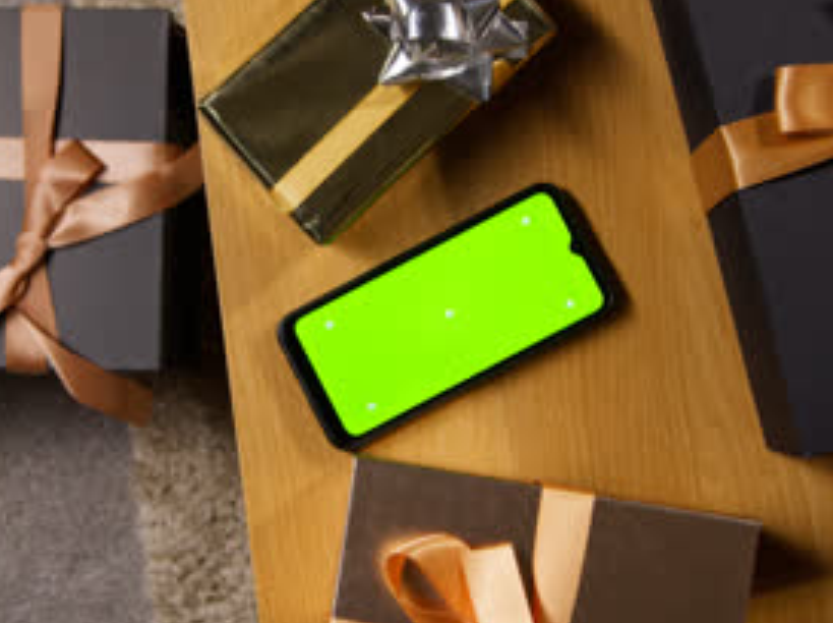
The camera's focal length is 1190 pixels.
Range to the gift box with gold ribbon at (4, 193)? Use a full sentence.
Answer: Measured from the camera, the gift box with gold ribbon at (4, 193) is 0.715 m away.
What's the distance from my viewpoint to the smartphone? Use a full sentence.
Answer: The distance from the camera to the smartphone is 0.605 m.
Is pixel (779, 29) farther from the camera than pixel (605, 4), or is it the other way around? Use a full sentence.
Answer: Of pixel (779, 29) and pixel (605, 4), the one with the larger depth is pixel (605, 4).
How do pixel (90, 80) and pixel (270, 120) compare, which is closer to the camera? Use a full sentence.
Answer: Checking pixel (90, 80) against pixel (270, 120), the one with less depth is pixel (270, 120).
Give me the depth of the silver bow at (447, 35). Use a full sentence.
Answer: From where the picture was taken, the silver bow at (447, 35) is about 0.538 m away.
